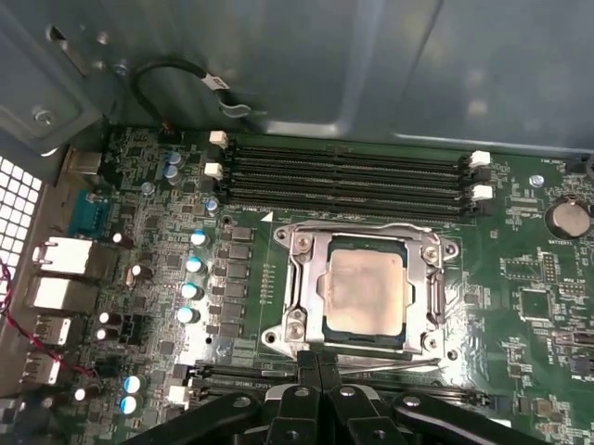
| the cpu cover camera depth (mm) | 202 |
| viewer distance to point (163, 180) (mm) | 219 |
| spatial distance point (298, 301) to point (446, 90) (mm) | 128 |
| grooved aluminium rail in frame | false |
